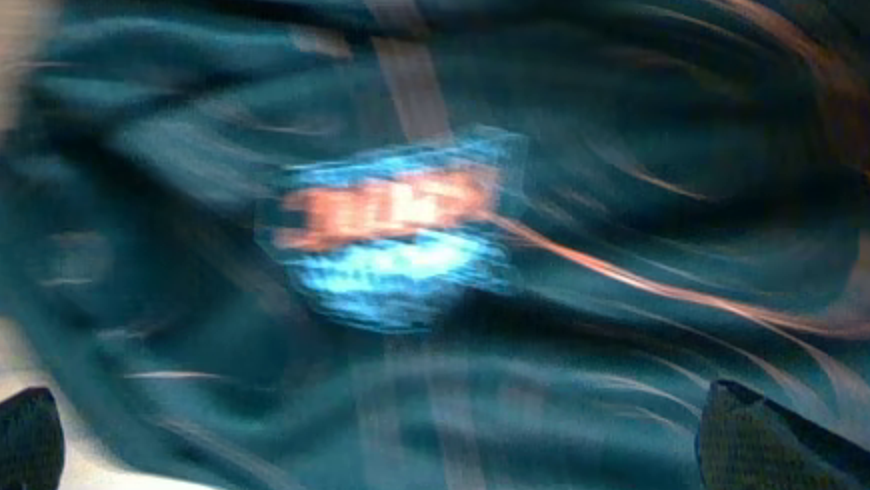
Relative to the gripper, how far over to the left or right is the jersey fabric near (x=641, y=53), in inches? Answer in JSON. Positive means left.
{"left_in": -3.0}

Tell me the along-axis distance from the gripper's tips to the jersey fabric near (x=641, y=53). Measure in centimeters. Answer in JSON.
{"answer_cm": 11.7}

